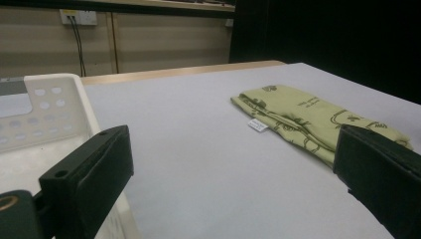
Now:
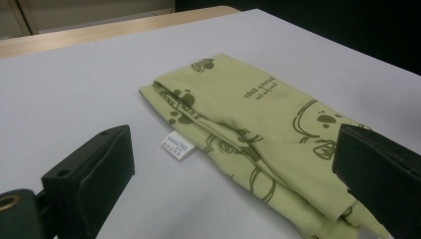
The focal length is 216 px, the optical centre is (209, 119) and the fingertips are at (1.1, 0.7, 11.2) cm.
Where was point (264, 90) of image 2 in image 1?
[311, 103]
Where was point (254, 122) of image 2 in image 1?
[305, 117]
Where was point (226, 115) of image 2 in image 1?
[287, 112]
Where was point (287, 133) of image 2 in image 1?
[326, 124]
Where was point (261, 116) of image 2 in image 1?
[309, 114]
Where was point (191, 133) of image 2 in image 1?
[265, 120]
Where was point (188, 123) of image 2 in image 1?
[263, 116]
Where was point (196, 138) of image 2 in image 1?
[269, 122]
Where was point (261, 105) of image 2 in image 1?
[309, 109]
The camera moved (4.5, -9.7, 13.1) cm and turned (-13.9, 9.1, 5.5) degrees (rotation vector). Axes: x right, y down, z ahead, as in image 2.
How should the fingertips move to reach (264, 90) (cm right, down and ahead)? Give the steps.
Match in image 1: (311, 103)
Lens distortion: small
Without the rotation = (311, 103) rotated by (13.9, -9.1, -5.5) degrees = (271, 43)
Parallax in y = 43 - 90 = -47 px
Pixels from centre = 43 - 119 = -76 px
Depth = (focal length × move down - pixels from centre × move ahead) / parallax = (216 × (-9.7) - (-76) × 13.1) / (-47) = (-2095.2 - (-995.6)) / (-47) = -1099.6 / (-47) = 23.4 cm
Right of the camera = (x - centre x) × depth / focal length = (264 - 209) × 23.4 / 216 = 6.0 cm
Down from the camera = (y - centre y) × depth / focal length = (90 - 119) × 23.4 / 216 = -3.1 cm
Offset = (right, down, depth) - fingertips = (6.0, -3.1, 23.4) - (1.1, 0.7, 11.2) = (4.9, -3.8, 12.2) cm
Would the fingertips close on that exact spot? no
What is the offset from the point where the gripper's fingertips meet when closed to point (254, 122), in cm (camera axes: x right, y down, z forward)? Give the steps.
Match in image 1: (305, 117)
Lens distortion: small
Without the rotation = (305, 117) rotated by (13.9, -9.1, -5.5) degrees = (266, 57)
Parallax in y = 57 - 122 = -65 px
Pixels from centre = 57 - 119 = -62 px
Depth = (focal length × move down - pixels from centre × move ahead) / parallax = (216 × (-9.7) - (-62) × 13.1) / (-65) = (-2095.2 - (-812.2)) / (-65) = -1283 / (-65) = 19.7 cm
Right of the camera = (x - centre x) × depth / focal length = (254 - 209) × 19.7 / 216 = 4.1 cm
Down from the camera = (y - centre y) × depth / focal length = (122 - 119) × 19.7 / 216 = 0.3 cm
Offset = (right, down, depth) - fingertips = (4.1, 0.3, 19.7) - (1.1, 0.7, 11.2) = (3.0, -0.4, 8.5) cm
Would the fingertips close on that exact spot? no
